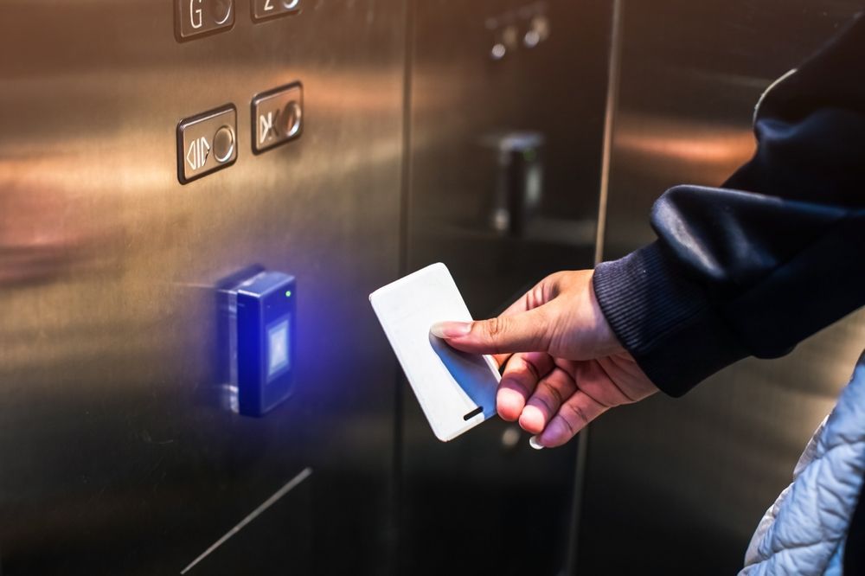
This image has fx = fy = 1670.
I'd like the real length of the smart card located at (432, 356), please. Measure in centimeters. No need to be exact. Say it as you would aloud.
eight centimetres
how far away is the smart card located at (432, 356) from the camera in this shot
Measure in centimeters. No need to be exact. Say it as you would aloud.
eighty-six centimetres
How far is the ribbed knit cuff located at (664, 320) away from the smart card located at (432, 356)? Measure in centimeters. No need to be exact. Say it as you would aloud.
twelve centimetres
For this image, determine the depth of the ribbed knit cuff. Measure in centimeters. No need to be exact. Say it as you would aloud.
eighty-two centimetres
